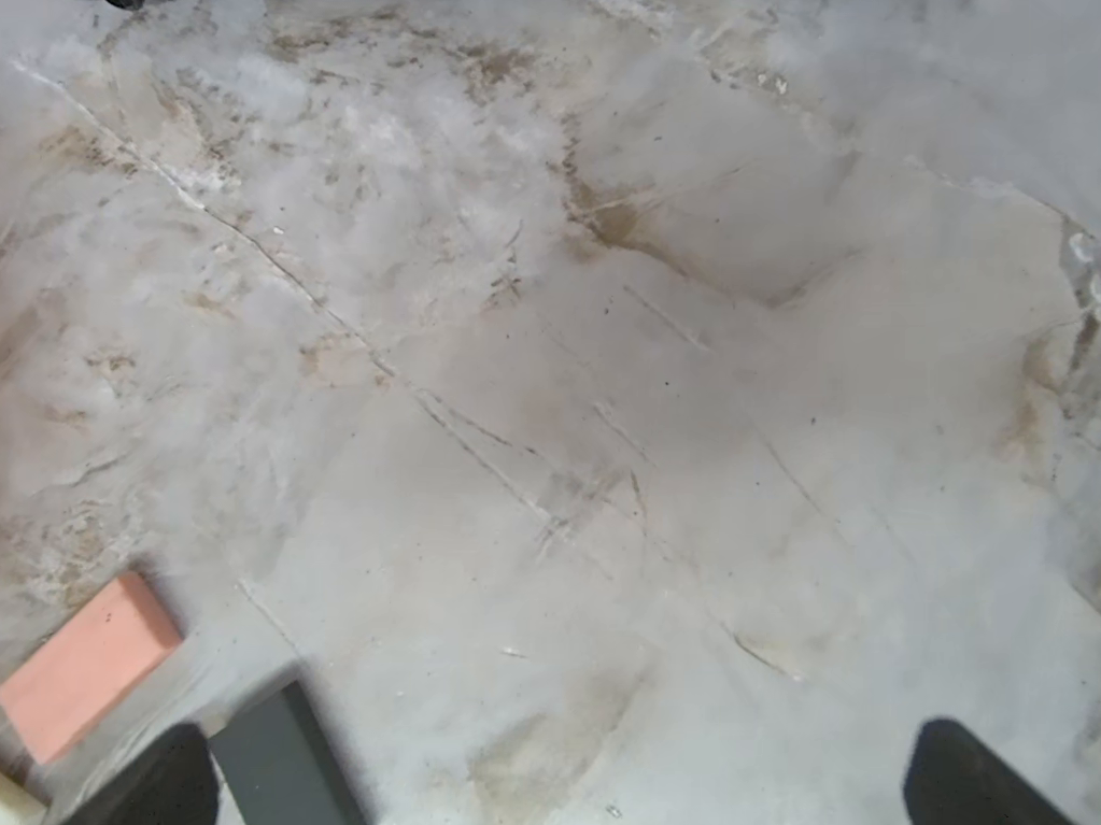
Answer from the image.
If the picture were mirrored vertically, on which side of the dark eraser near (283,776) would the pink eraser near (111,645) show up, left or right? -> left
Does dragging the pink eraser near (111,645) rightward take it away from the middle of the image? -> no
